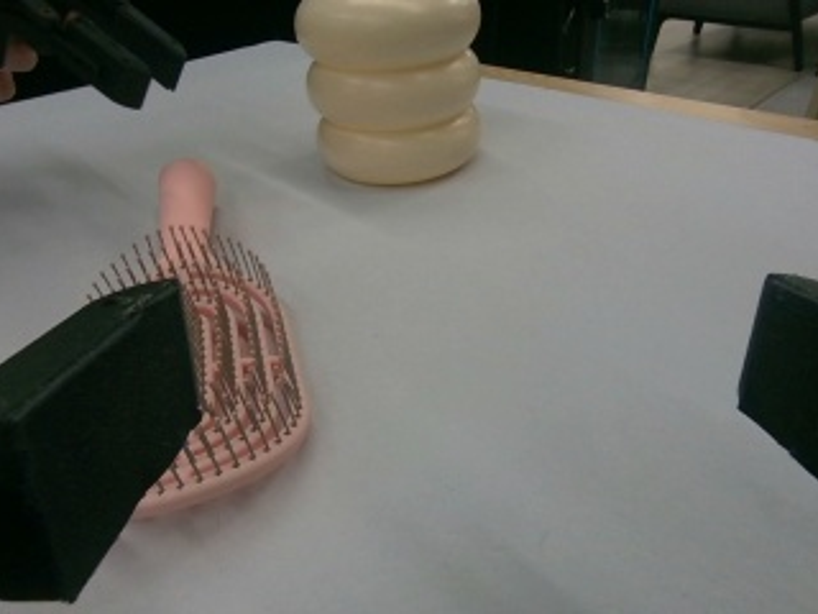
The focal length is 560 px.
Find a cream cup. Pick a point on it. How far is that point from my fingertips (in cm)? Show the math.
Where the fingertips would meet: pixel (472, 339), depth ≈ 11.2 cm
Cream cup: pixel (400, 88), depth ≈ 29.1 cm
Ahead = object depth - fingertip depth = 29.1 - 11.2 = 17.9 cm
Right of the fingertips ≈ -2.4 cm
Down from the fingertips ≈ -12.1 cm
Straight-line distance = √(ahead² + right² + down²) = √(17.9² + (-2.4)² + (-12.1)²) = 21.7 cm
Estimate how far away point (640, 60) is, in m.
2.00
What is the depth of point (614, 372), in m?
0.20
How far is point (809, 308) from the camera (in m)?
0.08
